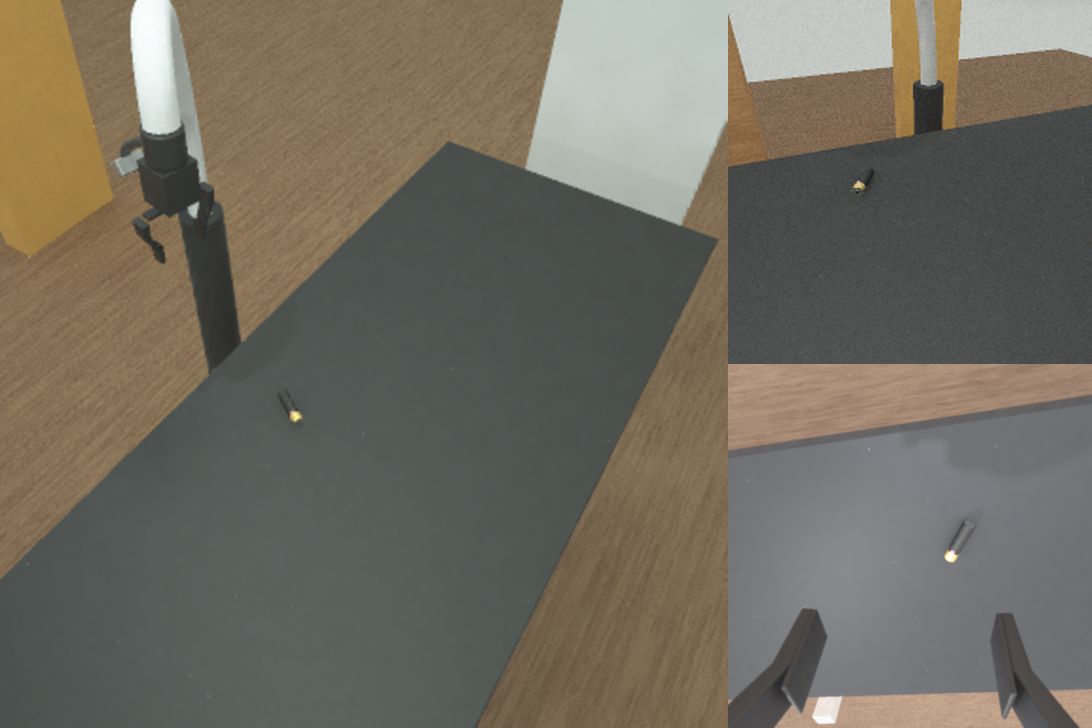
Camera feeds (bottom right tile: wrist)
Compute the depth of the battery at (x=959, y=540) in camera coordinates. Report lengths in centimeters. about 40.2cm
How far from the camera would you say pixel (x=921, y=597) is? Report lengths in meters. about 0.507m
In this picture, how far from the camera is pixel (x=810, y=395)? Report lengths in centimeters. about 122.1cm
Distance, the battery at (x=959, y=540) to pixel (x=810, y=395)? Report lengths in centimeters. about 111.9cm
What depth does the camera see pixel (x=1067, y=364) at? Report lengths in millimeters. about 1054mm
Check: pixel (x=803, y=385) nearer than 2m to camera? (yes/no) yes
